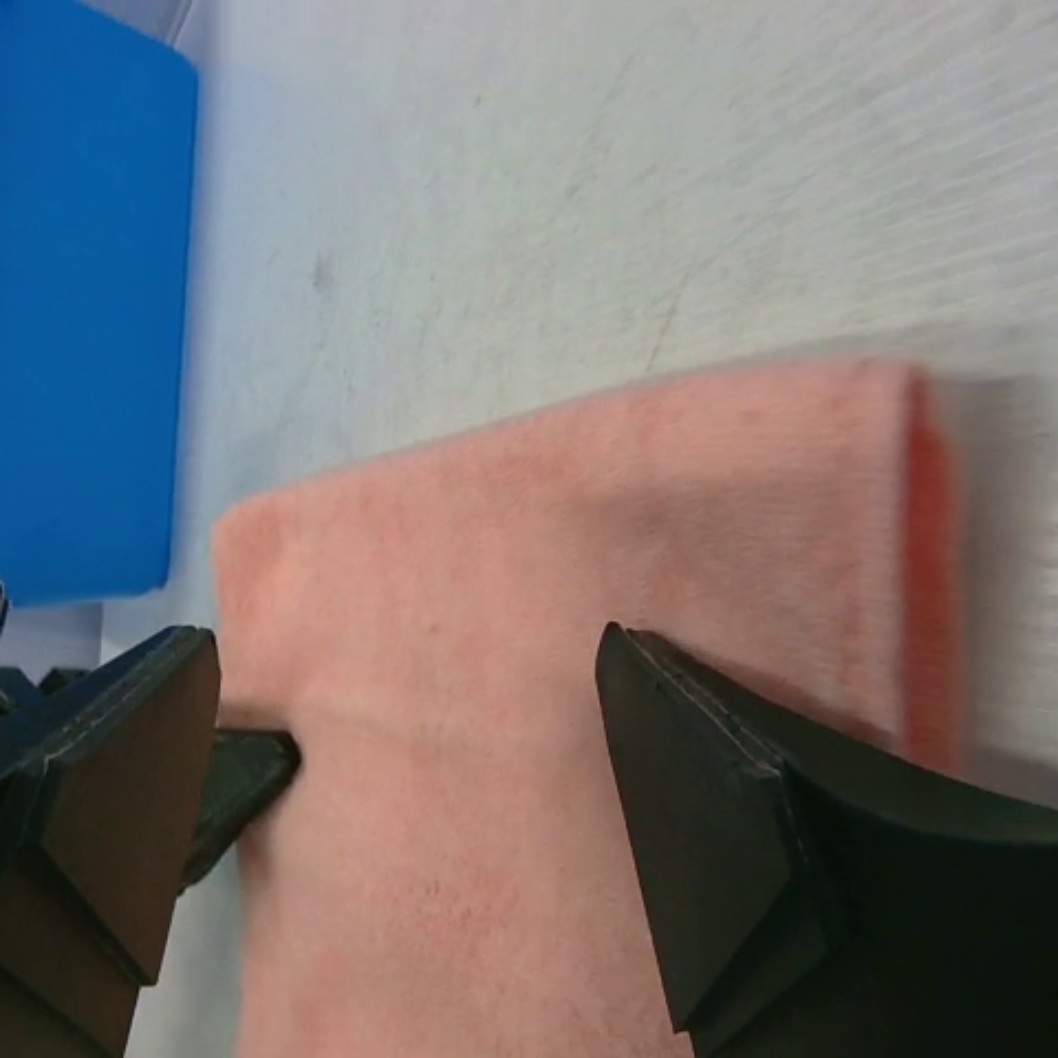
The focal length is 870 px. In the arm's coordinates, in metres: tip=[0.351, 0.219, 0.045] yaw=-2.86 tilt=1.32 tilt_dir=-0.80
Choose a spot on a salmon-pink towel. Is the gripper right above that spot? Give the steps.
Salmon-pink towel: pixel (441, 893)
Where the gripper would land: (579, 639)
Gap right in the image ≈ -0.054 m
Gap up in the image ≈ -0.059 m
Image right, in the arm's axes = (cos(yaw), sin(yaw)) = (cos(-2.86), sin(-2.86)) = (-0.961, -0.278)
Image up, in the arm's axes = (-sin(yaw), cos(yaw)) = (0.278, -0.961)
Move = gap right × image right + gap up × image up = -0.054 × (-0.961, -0.278) + (-0.059) × (0.278, -0.961) = (0.035, 0.072) m
Target = tip + move = (0.351, 0.219) + (0.035, 0.072) = (0.386, 0.291) m
Length of the move = √(0.035² + 0.072²) = 0.080 m
Lined up (within 0.02 m)? 0.080 ≥ 0.02, so no
